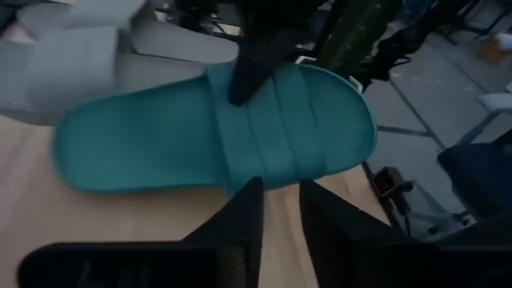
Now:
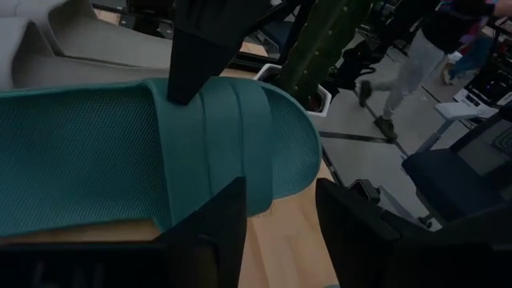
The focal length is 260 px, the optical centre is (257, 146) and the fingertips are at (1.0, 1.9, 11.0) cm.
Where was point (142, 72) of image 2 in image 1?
[200, 65]
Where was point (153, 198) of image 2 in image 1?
[218, 170]
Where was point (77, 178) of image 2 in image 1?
[163, 150]
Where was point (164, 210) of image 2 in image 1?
[225, 180]
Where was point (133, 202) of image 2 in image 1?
[203, 172]
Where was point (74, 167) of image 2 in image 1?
[162, 141]
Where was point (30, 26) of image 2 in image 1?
[120, 32]
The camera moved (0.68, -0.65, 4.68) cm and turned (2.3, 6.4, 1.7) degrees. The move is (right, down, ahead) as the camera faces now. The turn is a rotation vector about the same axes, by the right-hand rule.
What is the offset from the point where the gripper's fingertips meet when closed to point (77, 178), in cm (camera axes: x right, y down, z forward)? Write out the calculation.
In image 1: (163, 150)
Lens distortion: small
Corrected for the turn = (163, 150) rotated by (-2.3, -6.4, -1.7) degrees = (129, 164)
Shift in x = 129 - 77 = 52 px
Pixels from centre = 129 - 257 = -128 px
Depth = (focal length * move right - pixels from centre * move ahead) / shift = (260 * 0.68 - (-128) * 4.68) / 52 = (176.8 - (-599.04)) / 52 = 775.84 / 52 = 14.9 cm
Right of the camera ≈ -10.5 cm
Down from the camera ≈ 1.9 cm
Offset = (right, down, depth) - fingertips = (-10.5, 1.9, 14.9) - (1.0, 1.9, 11.0) = (-11.5, 0.0, 3.9) cm
Between the fingers? no
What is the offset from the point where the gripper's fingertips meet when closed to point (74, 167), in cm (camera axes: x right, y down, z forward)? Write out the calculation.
In image 1: (162, 141)
Lens distortion: small
Corrected for the turn = (162, 141) rotated by (-2.3, -6.4, -1.7) degrees = (128, 155)
Shift in x = 128 - 74 = 54 px
Pixels from centre = 128 - 257 = -129 px
Depth = (focal length * move right - pixels from centre * move ahead) / shift = (260 * 0.68 - (-129) * 4.68) / 54 = (176.8 - (-603.72)) / 54 = 780.52 / 54 = 14.5 cm
Right of the camera ≈ -10.4 cm
Down from the camera ≈ 1.2 cm
Offset = (right, down, depth) - fingertips = (-10.4, 1.2, 14.5) - (1.0, 1.9, 11.0) = (-11.4, -0.7, 3.5) cm
Between the fingers? no
